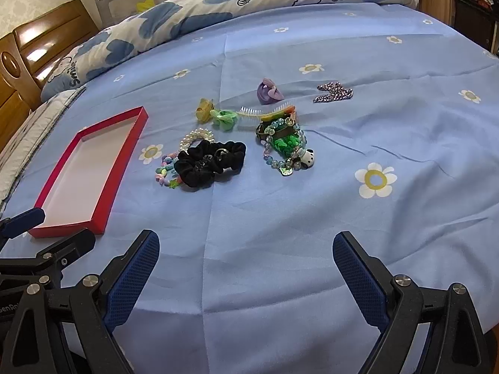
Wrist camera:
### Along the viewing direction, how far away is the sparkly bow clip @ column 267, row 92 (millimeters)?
Depth: 374 mm.

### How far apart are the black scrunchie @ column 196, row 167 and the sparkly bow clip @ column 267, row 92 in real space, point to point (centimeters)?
roughly 18.5 cm

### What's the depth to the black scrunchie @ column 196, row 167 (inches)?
That's 11.1 in.

